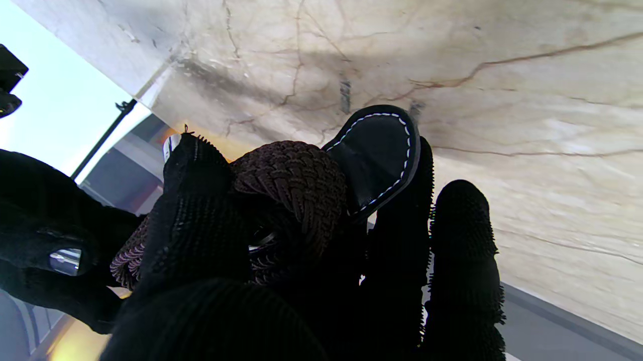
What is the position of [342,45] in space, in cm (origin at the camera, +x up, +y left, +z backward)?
(8.8, -1.7, -16.7)

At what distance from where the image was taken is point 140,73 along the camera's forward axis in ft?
1.555

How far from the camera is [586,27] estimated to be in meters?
0.095

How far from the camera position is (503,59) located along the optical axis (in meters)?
0.121

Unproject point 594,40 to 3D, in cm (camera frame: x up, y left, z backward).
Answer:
(5.4, -10.1, -9.7)

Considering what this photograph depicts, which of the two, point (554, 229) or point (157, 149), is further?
point (157, 149)

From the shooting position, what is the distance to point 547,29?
0.102m

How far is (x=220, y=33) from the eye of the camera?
0.751 feet

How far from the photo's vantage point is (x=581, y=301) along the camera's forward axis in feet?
0.978

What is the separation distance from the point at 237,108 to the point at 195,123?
275 millimetres

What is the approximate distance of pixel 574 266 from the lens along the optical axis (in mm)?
243

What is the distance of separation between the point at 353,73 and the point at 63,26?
0.600 m

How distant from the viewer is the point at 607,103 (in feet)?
0.368

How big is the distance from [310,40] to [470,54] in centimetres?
9.7

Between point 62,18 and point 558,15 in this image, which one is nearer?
point 558,15

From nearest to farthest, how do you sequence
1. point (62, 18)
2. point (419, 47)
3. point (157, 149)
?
point (419, 47) < point (62, 18) < point (157, 149)

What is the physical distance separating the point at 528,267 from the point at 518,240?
0.236 ft

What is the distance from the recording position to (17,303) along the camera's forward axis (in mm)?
757

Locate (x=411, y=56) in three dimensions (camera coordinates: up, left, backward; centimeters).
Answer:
(7.1, -5.2, -14.7)

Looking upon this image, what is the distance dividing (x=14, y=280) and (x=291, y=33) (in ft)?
0.759

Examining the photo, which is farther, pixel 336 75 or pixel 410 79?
pixel 336 75

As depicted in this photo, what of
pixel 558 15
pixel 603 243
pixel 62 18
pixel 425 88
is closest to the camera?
pixel 558 15

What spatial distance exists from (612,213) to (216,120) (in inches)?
19.41
